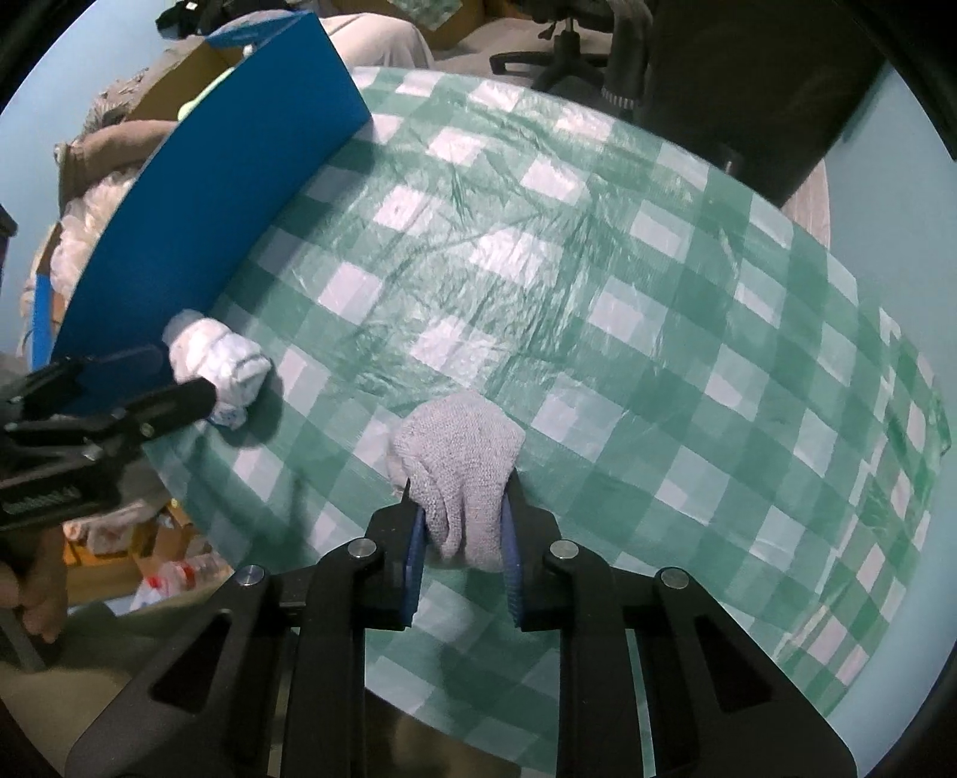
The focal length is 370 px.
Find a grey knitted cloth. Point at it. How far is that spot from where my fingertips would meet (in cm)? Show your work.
Where the fingertips would meet: at (466, 489), depth ≈ 12.9 cm
Grey knitted cloth: at (461, 460), depth ≈ 10.6 cm
Forward = object depth - fingertip depth = 10.6 - 12.9 = -2.3 cm
Right of the fingertips ≈ -0.2 cm
Down from the fingertips ≈ -1.5 cm
Total distance = √(forward² + right² + down²) = √((-2.3)² + (-0.2)² + (-1.5)²) = 2.8 cm
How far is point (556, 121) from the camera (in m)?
0.192
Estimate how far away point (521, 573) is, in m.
0.071
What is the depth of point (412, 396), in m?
0.181
